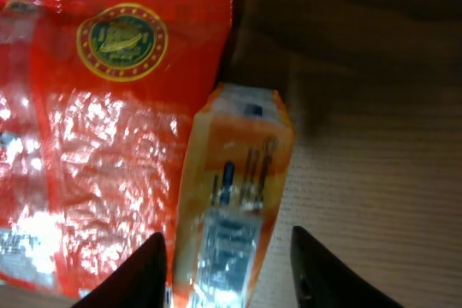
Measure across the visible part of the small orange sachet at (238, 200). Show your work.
Real size ≈ 2.6 cm
Endpoints: (182, 189), (278, 208)
Apparent size = √((278 − 182)² + (208 − 189)²) = 98 px
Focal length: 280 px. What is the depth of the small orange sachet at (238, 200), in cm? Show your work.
Distance = focal length × real size ÷ apparent size = 280 × 2.6 ÷ 98 = 7.4 cm
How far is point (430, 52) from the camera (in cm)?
10.0
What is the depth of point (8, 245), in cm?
11.4
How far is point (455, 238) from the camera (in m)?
0.13
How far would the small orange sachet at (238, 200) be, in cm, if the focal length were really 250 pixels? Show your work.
Distance = focal length × real size ÷ apparent size = 250 × 2.6 ÷ 98 = 6.6 cm
